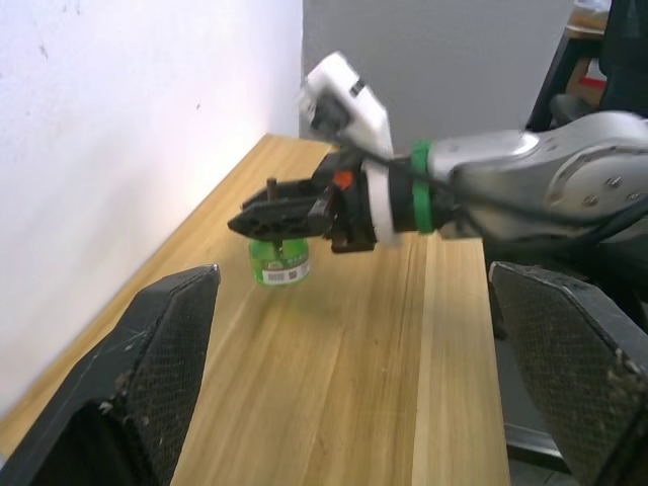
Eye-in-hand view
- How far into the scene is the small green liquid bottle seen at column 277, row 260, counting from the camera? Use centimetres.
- Roughly 27.3 cm.
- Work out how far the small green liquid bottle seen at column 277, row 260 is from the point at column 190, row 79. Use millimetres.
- Roughly 201 mm.
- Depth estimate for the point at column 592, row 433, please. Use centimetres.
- Roughly 6.6 cm.
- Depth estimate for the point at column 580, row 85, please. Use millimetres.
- Roughly 1080 mm.
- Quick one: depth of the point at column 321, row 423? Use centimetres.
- Roughly 23.7 cm.
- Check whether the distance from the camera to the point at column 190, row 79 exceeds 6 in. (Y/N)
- Y.
